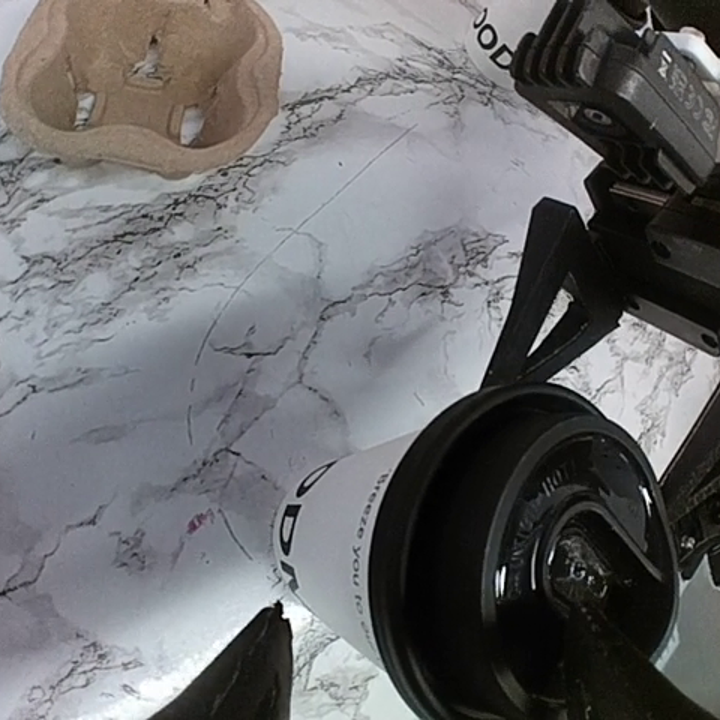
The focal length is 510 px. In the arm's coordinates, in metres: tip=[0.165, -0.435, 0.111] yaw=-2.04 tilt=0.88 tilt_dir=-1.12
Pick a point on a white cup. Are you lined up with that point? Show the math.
White cup: pixel (504, 21)
Going straight down, the gripper lands at: (426, 633)
Gap right in the picture ≈ 0.119 m
Gap up in the picture ≈ 0.323 m
Picture right, in the arm's axes = (cos(yaw), sin(yaw)) = (cos(-2.04), sin(-2.04)) = (-0.452, -0.892)
Picture up, in the arm's axes = (-sin(yaw), cos(yaw)) = (0.892, -0.452)
Move = gap right × picture right + gap up × picture up = 0.119 × (-0.452, -0.892) + 0.323 × (0.892, -0.452) = (0.234, -0.252) m
New position = tip + move = (0.165, -0.435) + (0.234, -0.252) = (0.399, -0.687) m
Length of the move = √(0.234² + (-0.252)²) = 0.344 m
Lined up (within 0.02 m)? 0.344 ≥ 0.02, so no
